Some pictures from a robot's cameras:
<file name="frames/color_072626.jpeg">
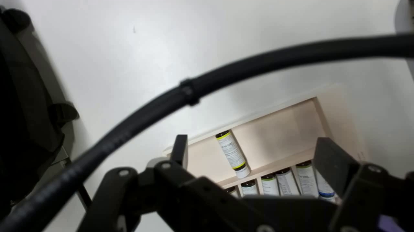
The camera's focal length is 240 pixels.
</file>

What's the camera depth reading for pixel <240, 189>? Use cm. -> 38.8
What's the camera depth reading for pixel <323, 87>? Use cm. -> 37.0
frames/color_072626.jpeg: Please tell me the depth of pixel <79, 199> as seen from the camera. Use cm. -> 43.6
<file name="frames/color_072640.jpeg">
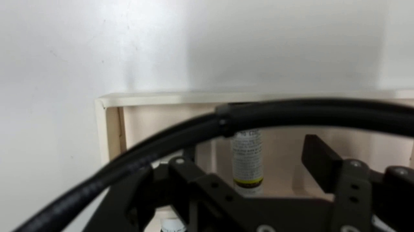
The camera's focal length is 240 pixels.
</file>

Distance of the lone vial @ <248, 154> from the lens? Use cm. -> 17.3
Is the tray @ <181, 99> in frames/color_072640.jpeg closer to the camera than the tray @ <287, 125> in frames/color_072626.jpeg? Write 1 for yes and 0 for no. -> 1
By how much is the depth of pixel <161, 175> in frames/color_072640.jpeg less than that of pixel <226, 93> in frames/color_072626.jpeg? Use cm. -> 26.9
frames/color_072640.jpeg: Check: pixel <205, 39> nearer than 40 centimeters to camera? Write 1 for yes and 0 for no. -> 1
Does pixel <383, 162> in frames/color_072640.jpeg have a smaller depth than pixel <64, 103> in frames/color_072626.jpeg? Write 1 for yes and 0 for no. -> 1
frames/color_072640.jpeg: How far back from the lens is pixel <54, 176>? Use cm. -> 19.1
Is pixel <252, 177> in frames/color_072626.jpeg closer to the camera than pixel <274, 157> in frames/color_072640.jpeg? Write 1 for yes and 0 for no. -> 0
